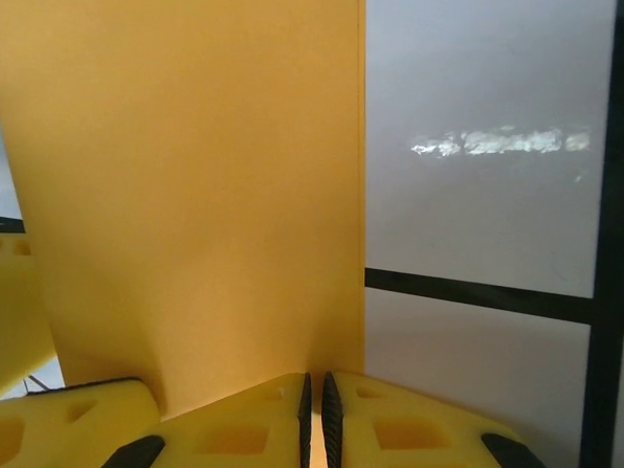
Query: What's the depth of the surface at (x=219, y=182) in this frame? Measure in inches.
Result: roughly 3.3 inches
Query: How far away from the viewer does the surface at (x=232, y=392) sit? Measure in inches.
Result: roughly 4.0 inches
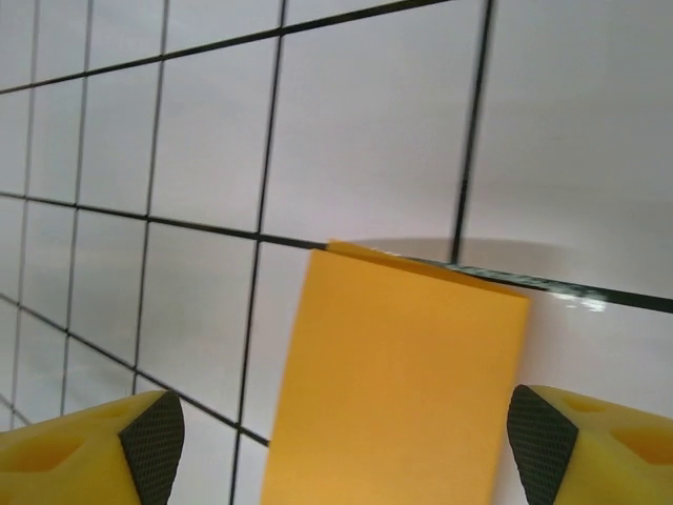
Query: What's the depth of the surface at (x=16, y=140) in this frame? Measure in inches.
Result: roughly 15.4 inches
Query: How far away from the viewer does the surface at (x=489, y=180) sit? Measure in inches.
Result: roughly 5.7 inches
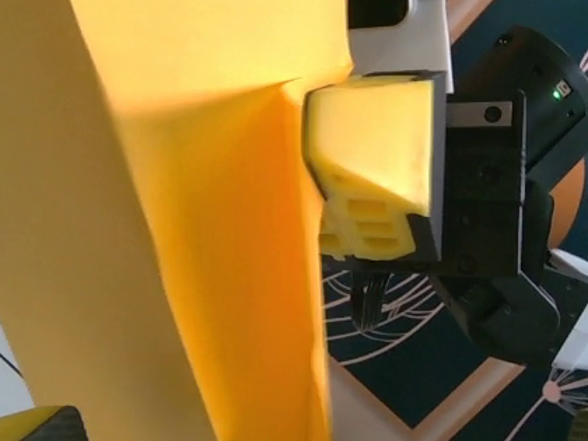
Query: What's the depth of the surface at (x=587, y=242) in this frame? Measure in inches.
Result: roughly 26.5 inches
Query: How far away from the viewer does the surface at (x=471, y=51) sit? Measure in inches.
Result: roughly 26.4 inches
